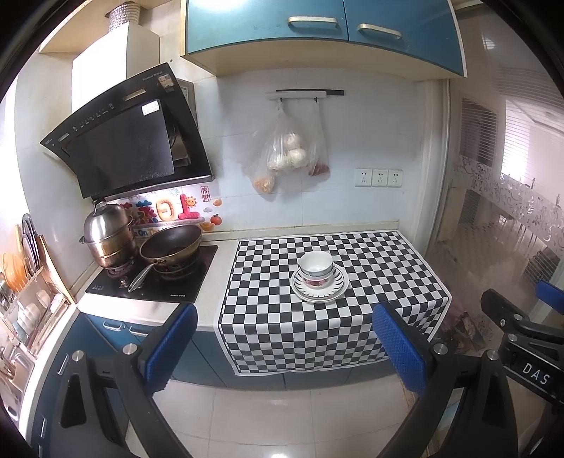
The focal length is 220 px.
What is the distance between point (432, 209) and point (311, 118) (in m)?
0.701

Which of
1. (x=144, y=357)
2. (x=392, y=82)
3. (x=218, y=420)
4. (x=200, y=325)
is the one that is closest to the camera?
(x=144, y=357)

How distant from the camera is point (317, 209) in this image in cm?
104.4

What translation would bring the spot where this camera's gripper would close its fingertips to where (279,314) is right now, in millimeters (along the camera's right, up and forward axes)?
(-11, -208, 541)

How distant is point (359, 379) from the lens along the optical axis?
3.216 feet

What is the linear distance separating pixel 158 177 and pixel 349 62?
85.6cm

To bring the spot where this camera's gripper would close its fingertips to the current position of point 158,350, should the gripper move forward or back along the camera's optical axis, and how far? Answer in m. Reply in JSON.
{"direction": "back", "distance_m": 0.058}

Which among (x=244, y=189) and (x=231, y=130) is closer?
(x=231, y=130)

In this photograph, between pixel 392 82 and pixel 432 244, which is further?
pixel 432 244

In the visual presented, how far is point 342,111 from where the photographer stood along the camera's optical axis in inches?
31.11

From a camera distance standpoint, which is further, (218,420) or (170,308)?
(218,420)

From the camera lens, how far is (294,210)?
3.437ft

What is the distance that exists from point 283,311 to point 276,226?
51.1cm

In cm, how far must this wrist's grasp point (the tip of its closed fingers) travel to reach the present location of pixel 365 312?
61.2

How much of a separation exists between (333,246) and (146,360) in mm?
976

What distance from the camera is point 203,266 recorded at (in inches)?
36.16

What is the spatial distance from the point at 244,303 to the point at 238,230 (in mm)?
473

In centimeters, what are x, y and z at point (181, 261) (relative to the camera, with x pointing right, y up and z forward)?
(-40.8, -8.9, 80.2)

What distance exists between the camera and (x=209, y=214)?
1049 millimetres

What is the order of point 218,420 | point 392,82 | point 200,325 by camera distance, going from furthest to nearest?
point 218,420
point 392,82
point 200,325

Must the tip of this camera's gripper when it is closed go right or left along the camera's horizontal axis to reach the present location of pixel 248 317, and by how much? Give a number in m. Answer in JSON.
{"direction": "left", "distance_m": 0.111}

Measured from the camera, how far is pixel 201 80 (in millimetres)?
698

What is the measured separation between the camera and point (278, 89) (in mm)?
742

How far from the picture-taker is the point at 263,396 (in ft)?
3.340

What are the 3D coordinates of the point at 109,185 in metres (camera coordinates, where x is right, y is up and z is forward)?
(-0.768, 0.238, 0.708)

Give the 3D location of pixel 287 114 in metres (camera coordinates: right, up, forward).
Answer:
(0.019, 0.514, 0.785)

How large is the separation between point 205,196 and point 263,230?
13.28 inches
